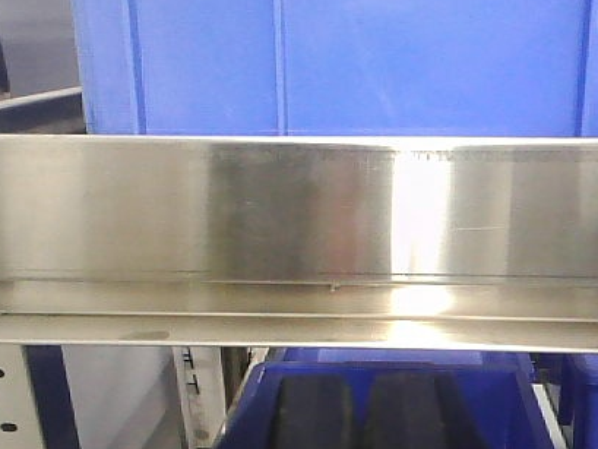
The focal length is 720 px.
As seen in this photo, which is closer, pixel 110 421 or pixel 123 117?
pixel 123 117

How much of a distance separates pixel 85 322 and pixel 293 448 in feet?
0.922

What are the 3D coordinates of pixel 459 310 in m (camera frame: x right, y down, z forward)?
(0.076, 0.041, 0.336)

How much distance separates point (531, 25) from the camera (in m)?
0.337

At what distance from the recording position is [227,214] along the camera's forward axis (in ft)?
1.094

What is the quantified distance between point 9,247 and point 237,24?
15.2 centimetres

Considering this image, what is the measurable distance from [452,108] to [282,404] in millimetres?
273

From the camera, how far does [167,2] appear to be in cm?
35.5

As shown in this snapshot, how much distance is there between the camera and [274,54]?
0.355 metres

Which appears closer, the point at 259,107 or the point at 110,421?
the point at 259,107

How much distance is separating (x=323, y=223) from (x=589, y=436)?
0.719m

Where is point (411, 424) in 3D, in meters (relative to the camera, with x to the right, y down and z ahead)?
(0.015, 0.026, 0.095)

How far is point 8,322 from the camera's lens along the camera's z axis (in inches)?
14.12

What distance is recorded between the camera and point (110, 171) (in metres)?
0.335

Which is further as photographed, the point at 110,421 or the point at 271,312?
the point at 110,421

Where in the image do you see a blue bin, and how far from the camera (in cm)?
(423, 19), 33.9 cm

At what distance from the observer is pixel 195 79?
364mm

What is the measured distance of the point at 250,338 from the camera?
0.337m
